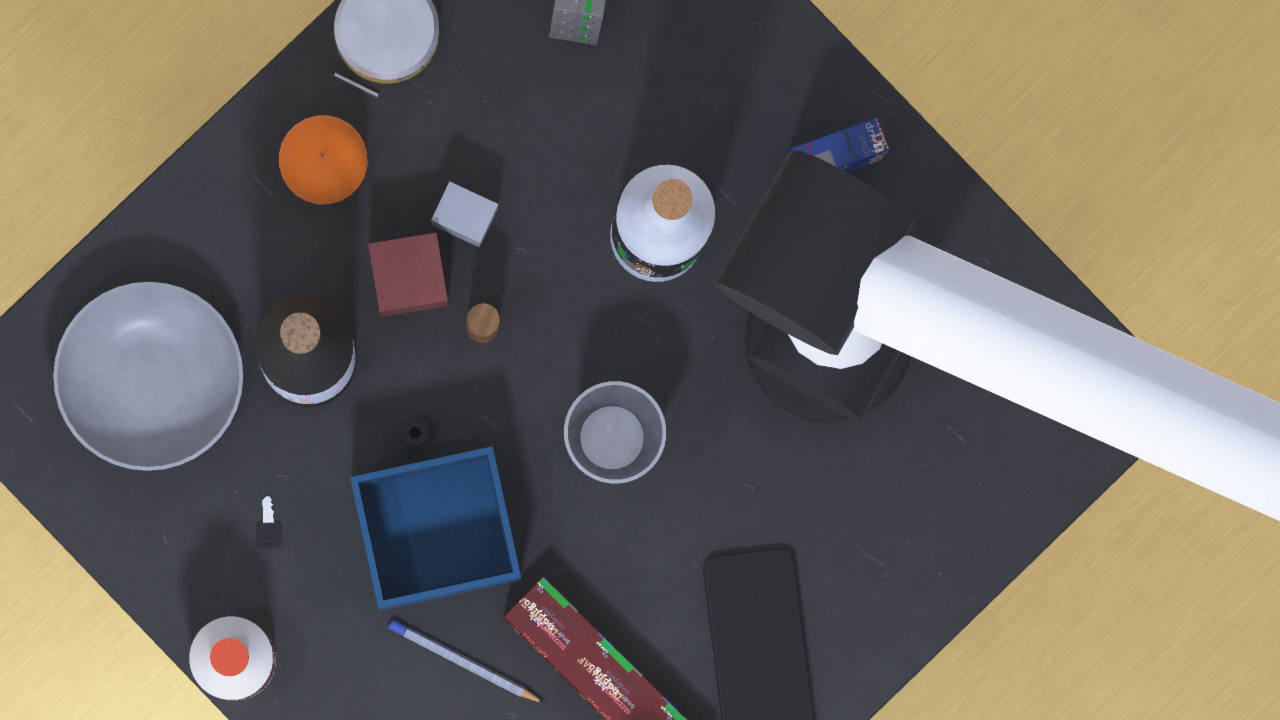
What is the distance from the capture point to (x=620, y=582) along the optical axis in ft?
14.60

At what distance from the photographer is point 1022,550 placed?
4465 mm

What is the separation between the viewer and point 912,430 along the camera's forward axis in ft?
14.66

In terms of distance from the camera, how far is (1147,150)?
5.39 metres

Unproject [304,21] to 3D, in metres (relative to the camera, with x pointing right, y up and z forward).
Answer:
(-0.328, 0.331, 5.371)

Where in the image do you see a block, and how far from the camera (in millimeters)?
[464,214], 4425 millimeters

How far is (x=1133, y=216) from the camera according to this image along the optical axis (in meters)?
5.39

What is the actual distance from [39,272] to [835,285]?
158.6 cm

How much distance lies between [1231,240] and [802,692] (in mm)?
1118

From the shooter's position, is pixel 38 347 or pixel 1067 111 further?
pixel 1067 111

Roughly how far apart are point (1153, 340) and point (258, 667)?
1.35m

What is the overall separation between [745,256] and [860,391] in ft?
1.25

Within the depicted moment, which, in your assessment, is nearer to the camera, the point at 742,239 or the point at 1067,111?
the point at 742,239

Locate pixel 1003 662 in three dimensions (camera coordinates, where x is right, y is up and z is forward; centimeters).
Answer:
(35.4, -29.5, 535.3)

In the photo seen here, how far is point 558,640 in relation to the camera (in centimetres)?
440.8

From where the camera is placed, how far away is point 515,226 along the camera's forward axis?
4468 millimetres

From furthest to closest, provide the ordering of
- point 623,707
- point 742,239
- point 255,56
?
point 255,56, point 623,707, point 742,239

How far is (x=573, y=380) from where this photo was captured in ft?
14.64
